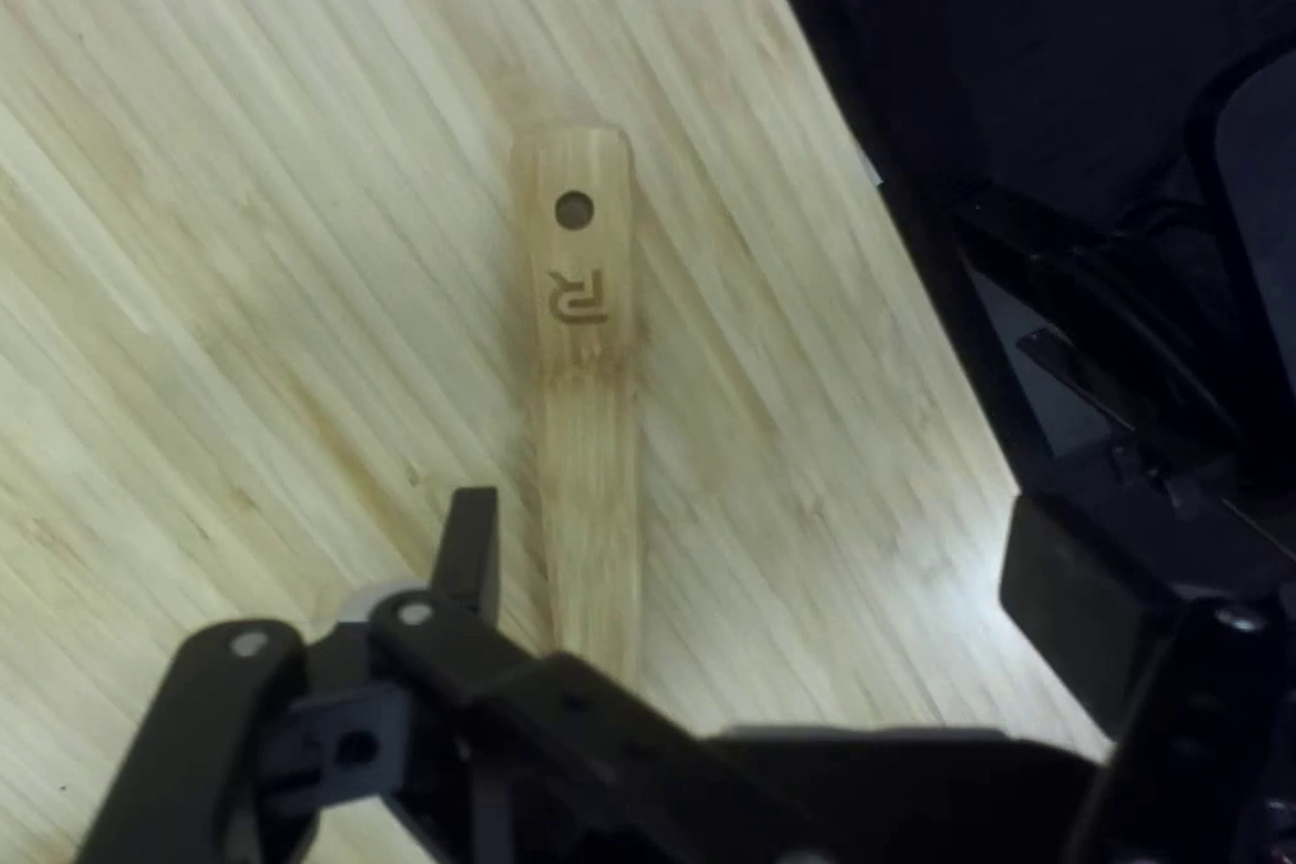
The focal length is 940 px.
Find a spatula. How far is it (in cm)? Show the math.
Pixel: (586, 418)
Edge pixels: (530, 410), (638, 403)
Size in the image = sqrt((638 - 530)^2 + (410 - 403)^2) = 108 px
Actual size: about 2.4 cm
Depth = focal length * actual size / size in the image = 940 * 2.4 / 108 = 20.9 cm
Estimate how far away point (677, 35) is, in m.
0.18
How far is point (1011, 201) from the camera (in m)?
0.99
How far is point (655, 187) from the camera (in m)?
0.19
